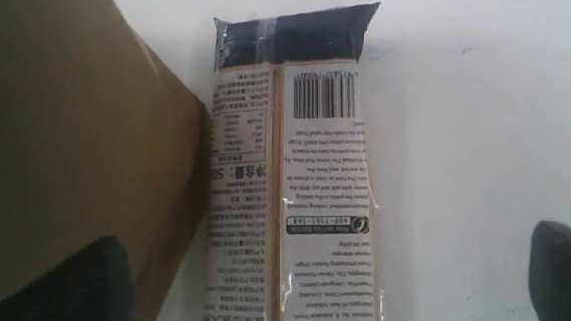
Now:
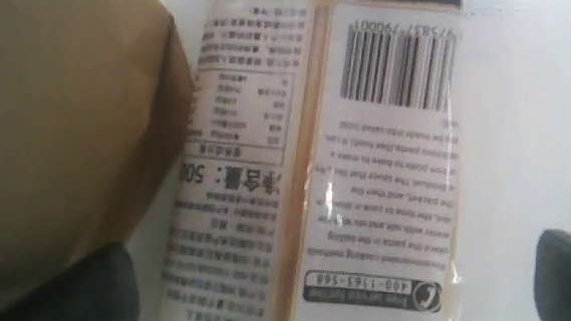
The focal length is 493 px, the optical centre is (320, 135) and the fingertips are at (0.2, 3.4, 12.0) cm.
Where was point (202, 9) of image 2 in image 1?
[210, 80]
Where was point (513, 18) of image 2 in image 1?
[404, 57]
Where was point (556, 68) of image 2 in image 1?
[434, 83]
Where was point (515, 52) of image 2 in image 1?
[407, 77]
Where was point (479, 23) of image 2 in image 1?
[383, 63]
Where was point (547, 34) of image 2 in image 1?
[426, 63]
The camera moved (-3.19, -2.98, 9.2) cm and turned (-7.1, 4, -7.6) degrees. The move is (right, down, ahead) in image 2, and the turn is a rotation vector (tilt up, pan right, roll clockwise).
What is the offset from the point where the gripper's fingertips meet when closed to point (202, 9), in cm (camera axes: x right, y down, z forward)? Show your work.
In image 1: (210, 80)
Lens distortion: small
With the camera's turn undone = (210, 80) rotated by (7.1, -4, 7.6) degrees = (183, -2)
Disparity in x = 183 - 202 = -19 px
Pixels from centre = 183 - 320 = -137 px
Depth = (focal length · move right - pixels from centre · move ahead) / disparity = (493 · (-3.19) - (-137) · 9.2) / (-19) = (-1572.67 - (-1260.4)) / (-19) = -312.27 / (-19) = 16.4 cm
Right of the camera = (x - centre x) · depth / focal length = (202 - 320) · 16.4 / 493 = -3.9 cm
Down from the camera = (y - centre y) · depth / focal length = (9 - 135) · 16.4 / 493 = -4.2 cm
From the fingertips = (right, down, depth) - fingertips = (-3.9, -4.2, 16.4) - (0.2, 3.4, 12.0) = (-4.1, -7.6, 4.4) cm
Would the fingertips close on that exact spot? no
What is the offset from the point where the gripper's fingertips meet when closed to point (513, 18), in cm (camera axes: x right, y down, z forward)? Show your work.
In image 1: (404, 57)
Lens distortion: small
With the camera's turn undone = (404, 57) rotated by (7.1, -4, 7.6) degrees = (385, 4)
Disparity in x = 385 - 513 = -128 px
Pixels from centre = 385 - 320 = 65 px
Depth = (focal length · move right - pixels from centre · move ahead) / disparity = (493 · (-3.19) - 65 · 9.2) / (-128) = (-1572.67 - 598) / (-128) = -2170.67 / (-128) = 17.0 cm
Right of the camera = (x - centre x) · depth / focal length = (513 - 320) · 17.0 / 493 = 6.7 cm
Down from the camera = (y - centre y) · depth / focal length = (18 - 135) · 17.0 / 493 = -4.0 cm
From the fingertips = (right, down, depth) - fingertips = (6.7, -4.0, 17.0) - (0.2, 3.4, 12.0) = (6.5, -7.4, 5.0) cm
Would the fingertips close on that exact spot? no
